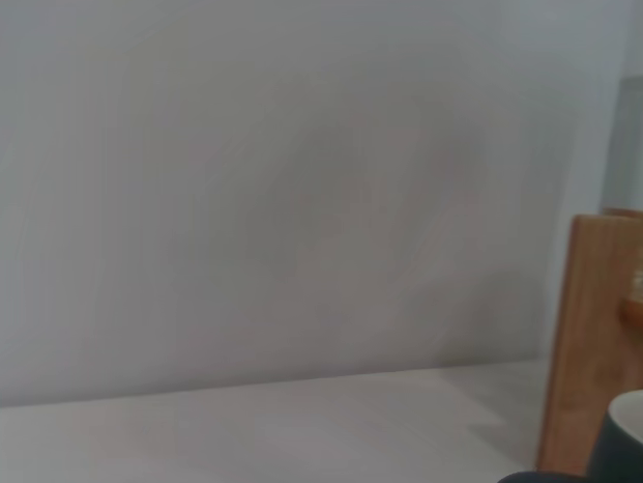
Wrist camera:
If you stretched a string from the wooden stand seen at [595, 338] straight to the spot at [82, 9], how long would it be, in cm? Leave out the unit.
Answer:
32.8
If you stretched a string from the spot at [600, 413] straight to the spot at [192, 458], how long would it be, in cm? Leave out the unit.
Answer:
21.7
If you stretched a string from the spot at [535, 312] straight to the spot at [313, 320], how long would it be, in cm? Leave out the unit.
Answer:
22.0
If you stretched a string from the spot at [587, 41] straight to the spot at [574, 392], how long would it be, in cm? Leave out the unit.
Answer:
32.7
